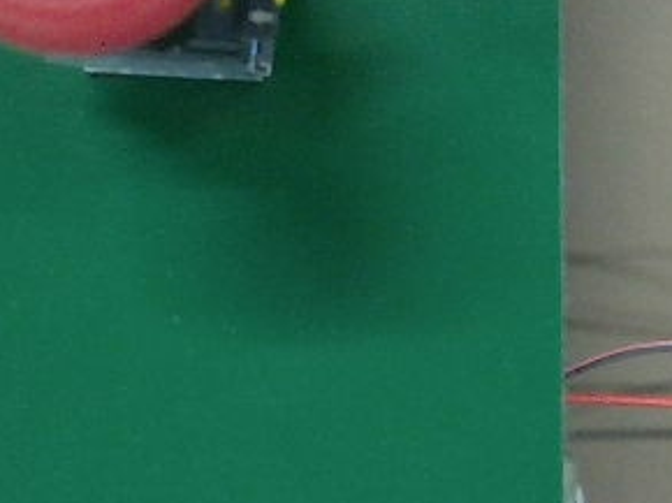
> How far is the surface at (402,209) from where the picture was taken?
18.4 centimeters
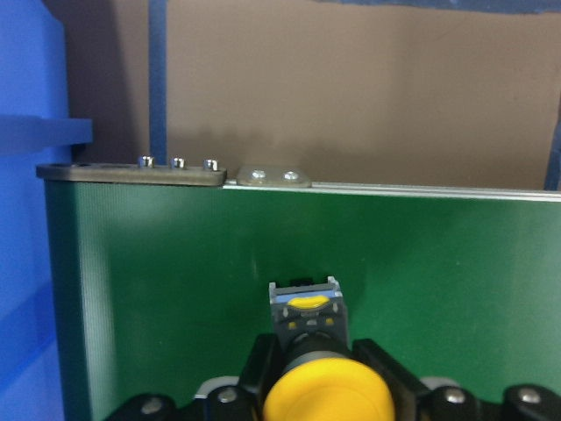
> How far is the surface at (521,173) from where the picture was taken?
25.3 centimeters
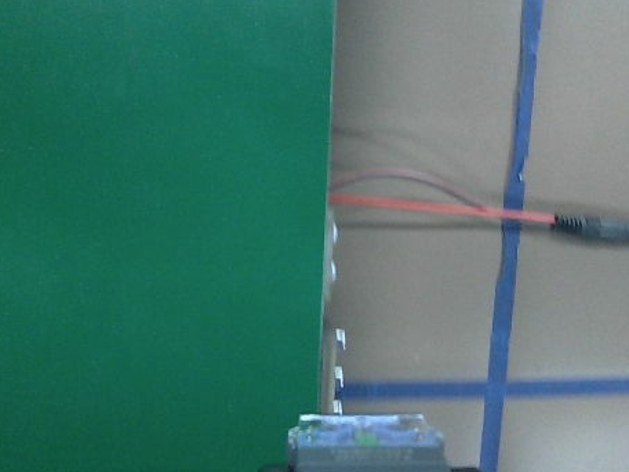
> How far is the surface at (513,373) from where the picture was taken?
31.4 centimeters
